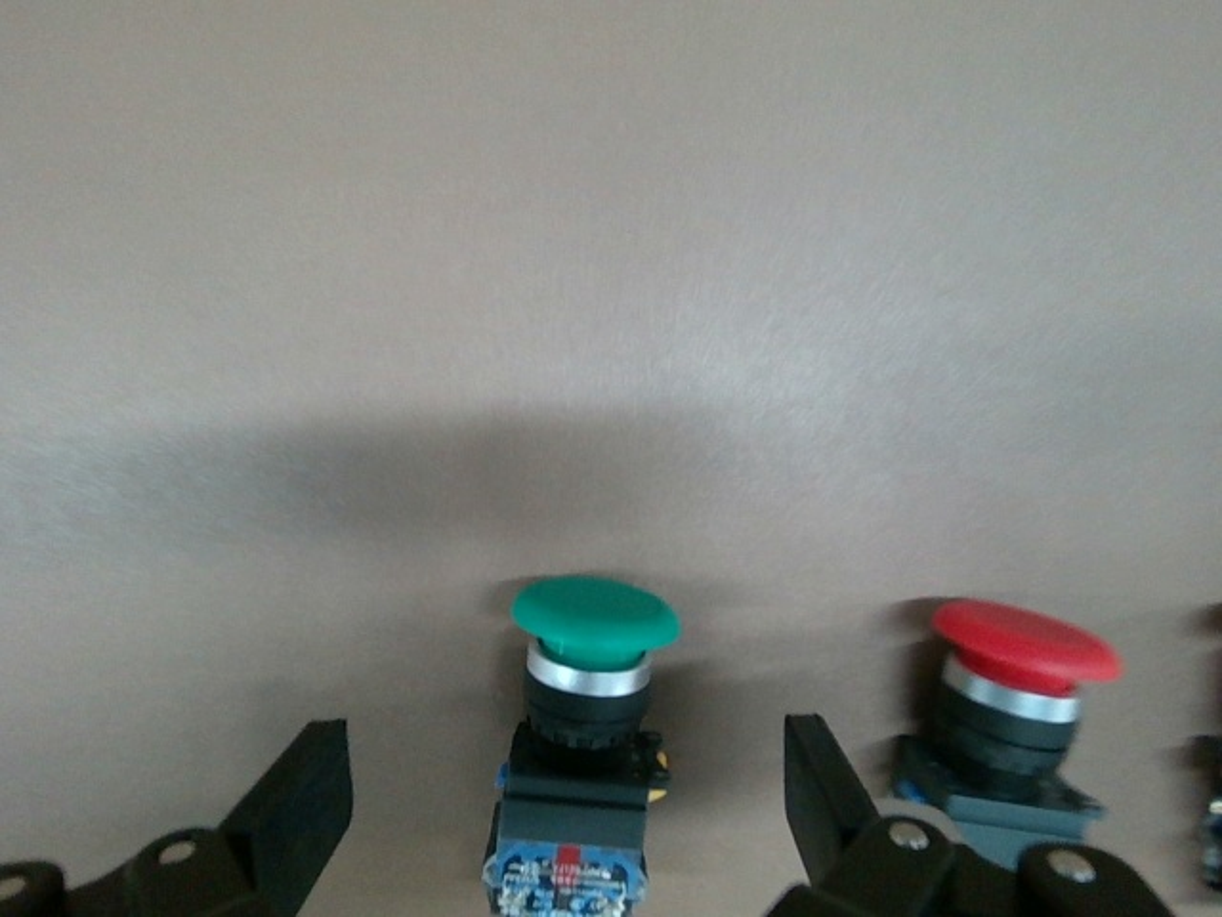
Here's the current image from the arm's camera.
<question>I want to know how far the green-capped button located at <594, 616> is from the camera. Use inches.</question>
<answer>6.5 in.</answer>
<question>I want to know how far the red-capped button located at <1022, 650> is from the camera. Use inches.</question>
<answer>6.3 in.</answer>
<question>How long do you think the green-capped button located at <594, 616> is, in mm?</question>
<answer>36 mm.</answer>
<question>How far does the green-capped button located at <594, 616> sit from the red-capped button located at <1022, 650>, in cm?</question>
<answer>9.3 cm.</answer>
